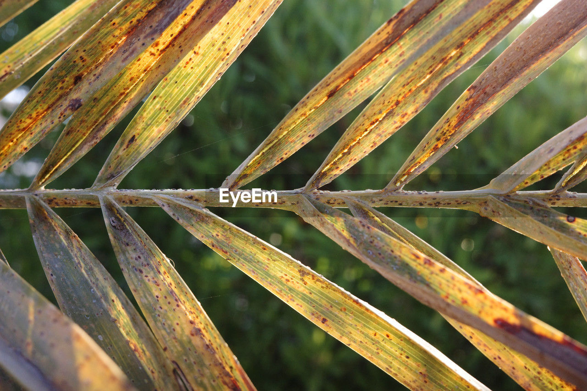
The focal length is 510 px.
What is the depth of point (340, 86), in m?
0.272
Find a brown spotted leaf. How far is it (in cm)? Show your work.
Pixel: (172, 307)
Opposite edges: (100, 200), (225, 388)
Span in pixels = sqrt((225 - 100)^2 + (388 - 200)^2) = 226 px
Physical span: about 11.5 cm
Depth = focal length * physical span / span in pixels = 510 * 11.5 / 226 = 26.0 cm
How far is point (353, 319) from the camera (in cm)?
27.6
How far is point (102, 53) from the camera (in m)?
0.260
